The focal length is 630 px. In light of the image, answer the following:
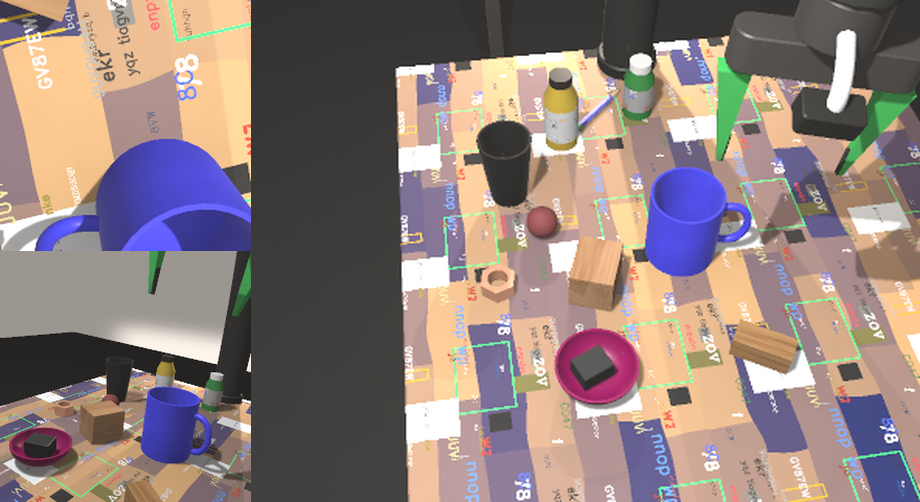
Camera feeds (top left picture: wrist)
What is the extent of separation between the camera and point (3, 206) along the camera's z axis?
1.302 feet

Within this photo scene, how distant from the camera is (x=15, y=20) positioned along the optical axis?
365 millimetres

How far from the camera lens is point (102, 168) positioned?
397 mm

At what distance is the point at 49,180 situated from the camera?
0.395m

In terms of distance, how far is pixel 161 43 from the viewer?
1.243 ft

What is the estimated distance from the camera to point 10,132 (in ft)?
1.260

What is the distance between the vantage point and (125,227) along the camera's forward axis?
313mm
